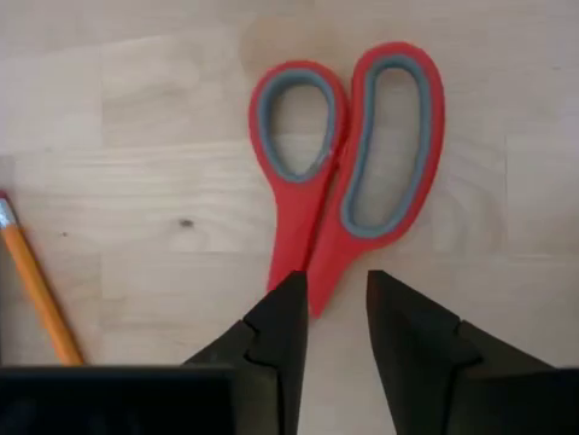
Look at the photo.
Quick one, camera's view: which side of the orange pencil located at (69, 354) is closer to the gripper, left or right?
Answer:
Right
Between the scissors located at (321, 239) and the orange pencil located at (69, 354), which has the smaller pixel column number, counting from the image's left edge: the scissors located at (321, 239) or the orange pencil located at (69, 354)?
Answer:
The orange pencil
